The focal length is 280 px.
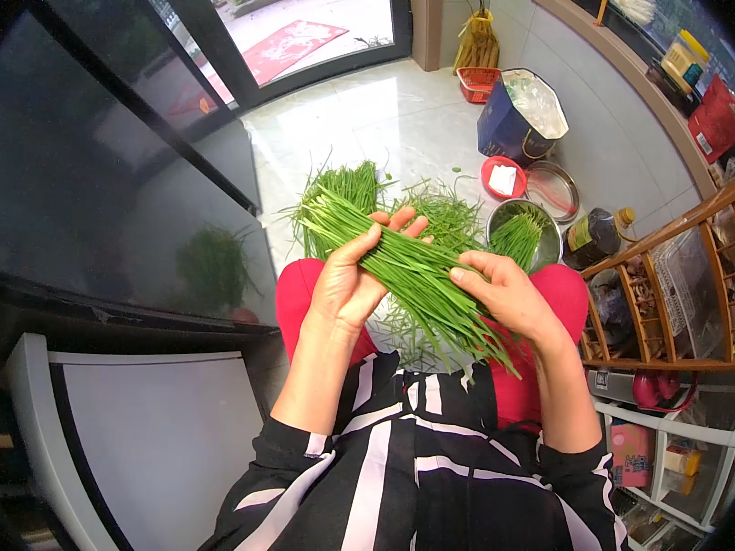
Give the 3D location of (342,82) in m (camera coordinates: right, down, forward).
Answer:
(-0.125, -0.973, 1.184)

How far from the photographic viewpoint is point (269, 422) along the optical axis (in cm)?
29.2

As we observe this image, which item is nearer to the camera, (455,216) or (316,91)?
(455,216)

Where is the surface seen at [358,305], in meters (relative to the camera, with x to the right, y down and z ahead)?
(-0.009, 0.031, 0.296)

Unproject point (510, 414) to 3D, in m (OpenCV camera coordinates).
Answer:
(0.235, 0.227, 0.380)

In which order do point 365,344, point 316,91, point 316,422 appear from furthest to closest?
1. point 316,91
2. point 365,344
3. point 316,422

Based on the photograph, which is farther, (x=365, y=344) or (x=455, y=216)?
(x=455, y=216)

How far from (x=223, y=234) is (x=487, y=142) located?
1.06m

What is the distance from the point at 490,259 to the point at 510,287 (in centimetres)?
3.9

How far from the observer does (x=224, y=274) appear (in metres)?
0.97

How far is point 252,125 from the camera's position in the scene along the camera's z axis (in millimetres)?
1145

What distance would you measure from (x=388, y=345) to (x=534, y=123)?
2.810 feet

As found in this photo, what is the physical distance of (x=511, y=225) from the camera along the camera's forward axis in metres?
0.85

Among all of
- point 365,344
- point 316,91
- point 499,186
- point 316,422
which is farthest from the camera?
point 316,91

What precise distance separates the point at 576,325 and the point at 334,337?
0.37m

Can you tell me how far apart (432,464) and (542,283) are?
12.88 inches

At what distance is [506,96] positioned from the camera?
27.72 inches

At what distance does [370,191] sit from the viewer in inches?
37.08

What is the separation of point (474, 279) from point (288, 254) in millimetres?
779

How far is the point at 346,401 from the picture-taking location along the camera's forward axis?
416 millimetres

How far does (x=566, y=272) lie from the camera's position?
0.39 m

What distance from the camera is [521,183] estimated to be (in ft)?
2.93
